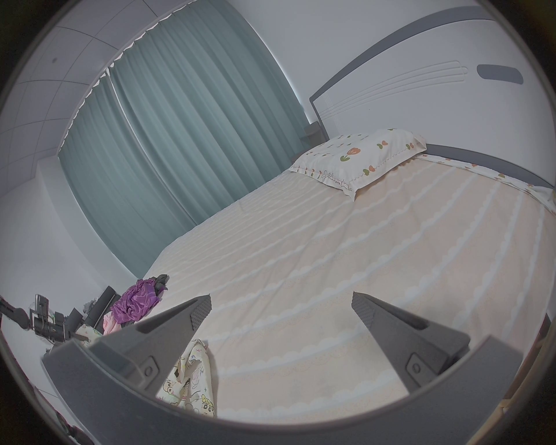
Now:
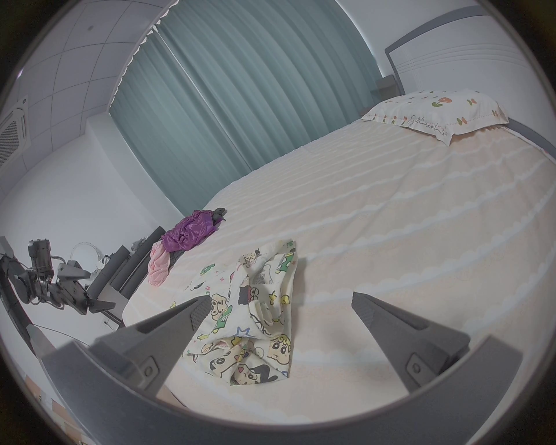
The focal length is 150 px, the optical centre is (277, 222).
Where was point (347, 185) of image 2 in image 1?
[260, 259]
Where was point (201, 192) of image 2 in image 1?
[147, 248]
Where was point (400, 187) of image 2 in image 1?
[298, 261]
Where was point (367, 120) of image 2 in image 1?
[292, 171]
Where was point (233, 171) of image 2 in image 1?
[177, 224]
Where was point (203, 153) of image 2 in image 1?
[146, 208]
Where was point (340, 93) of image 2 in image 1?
[272, 143]
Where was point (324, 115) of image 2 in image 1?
[258, 166]
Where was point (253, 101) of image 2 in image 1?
[192, 156]
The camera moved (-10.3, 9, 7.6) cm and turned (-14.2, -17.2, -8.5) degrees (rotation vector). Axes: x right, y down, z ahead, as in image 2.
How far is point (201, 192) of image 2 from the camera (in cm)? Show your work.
Same point in image 1: (147, 248)
Lens distortion: too large to triangulate
Depth ~ 203.7 cm
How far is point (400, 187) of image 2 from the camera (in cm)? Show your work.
Same point in image 1: (298, 261)
Lens distortion: too large to triangulate
Depth ~ 24.1 cm
